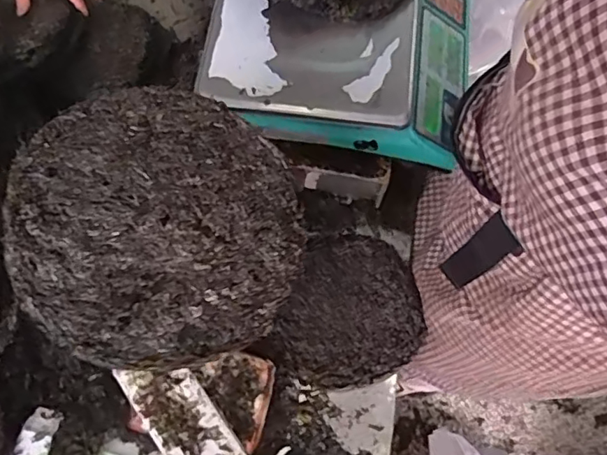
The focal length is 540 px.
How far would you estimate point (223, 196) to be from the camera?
396mm

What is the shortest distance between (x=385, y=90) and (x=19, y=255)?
410mm

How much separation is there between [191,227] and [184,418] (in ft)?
0.915

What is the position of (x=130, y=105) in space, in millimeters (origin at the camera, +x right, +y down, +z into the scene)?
(-125, -88, 384)

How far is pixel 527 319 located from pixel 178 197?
325 millimetres

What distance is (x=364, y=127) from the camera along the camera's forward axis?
1.955 feet

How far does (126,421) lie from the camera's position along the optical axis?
588 millimetres

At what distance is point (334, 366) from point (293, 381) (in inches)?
2.08

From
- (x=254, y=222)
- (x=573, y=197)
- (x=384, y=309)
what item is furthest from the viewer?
(x=384, y=309)

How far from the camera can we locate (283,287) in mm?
397

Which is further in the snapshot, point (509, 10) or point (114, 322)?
point (509, 10)

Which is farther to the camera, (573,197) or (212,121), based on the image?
(212,121)

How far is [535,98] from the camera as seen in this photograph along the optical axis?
297 mm

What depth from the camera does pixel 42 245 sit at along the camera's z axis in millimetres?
338

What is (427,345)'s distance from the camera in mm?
691

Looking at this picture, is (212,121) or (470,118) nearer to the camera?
(212,121)

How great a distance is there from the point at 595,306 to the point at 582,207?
0.065 m

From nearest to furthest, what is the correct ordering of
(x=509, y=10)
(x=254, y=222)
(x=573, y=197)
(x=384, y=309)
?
(x=573, y=197) < (x=254, y=222) < (x=384, y=309) < (x=509, y=10)

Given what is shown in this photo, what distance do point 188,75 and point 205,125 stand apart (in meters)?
0.433

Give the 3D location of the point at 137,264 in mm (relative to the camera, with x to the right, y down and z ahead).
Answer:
(-113, 25, 361)

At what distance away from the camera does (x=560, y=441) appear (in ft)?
4.053

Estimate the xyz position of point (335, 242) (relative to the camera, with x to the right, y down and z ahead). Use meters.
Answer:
(0.041, 0.020, 0.711)

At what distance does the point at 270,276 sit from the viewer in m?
0.395
